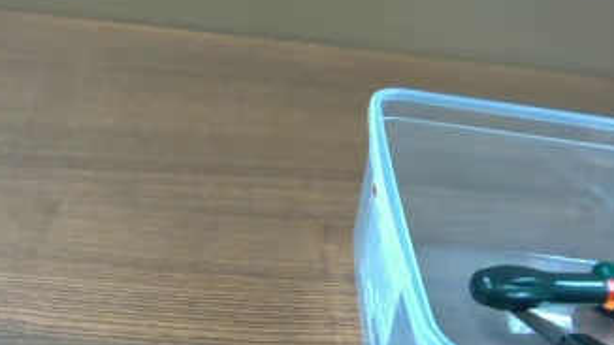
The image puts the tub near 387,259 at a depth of 255 mm.
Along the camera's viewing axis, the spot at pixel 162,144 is 428 mm out.
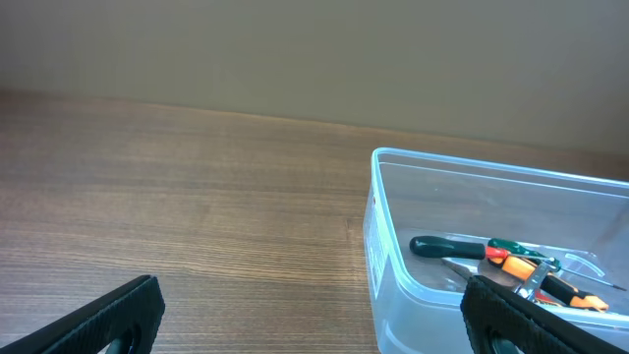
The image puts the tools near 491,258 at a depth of 336 mm.
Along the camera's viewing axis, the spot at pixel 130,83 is 555 mm out.
